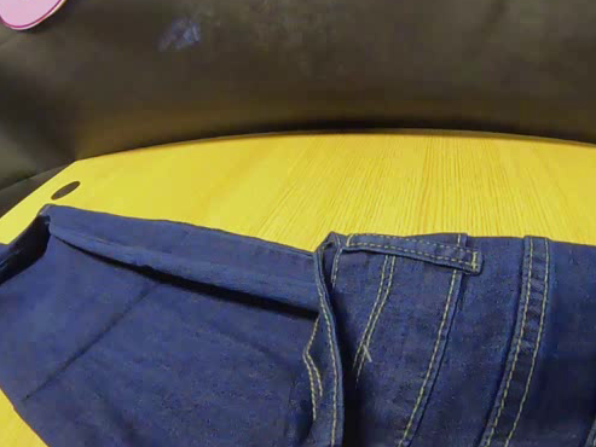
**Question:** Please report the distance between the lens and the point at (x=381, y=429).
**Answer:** 4.6 inches

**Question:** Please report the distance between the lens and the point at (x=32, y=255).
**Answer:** 12.6 inches

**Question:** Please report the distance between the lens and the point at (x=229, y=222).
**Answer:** 12.5 inches

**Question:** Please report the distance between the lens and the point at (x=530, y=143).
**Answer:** 14.9 inches

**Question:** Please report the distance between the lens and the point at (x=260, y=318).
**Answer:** 7.8 inches

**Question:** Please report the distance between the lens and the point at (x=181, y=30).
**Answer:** 15.2 inches

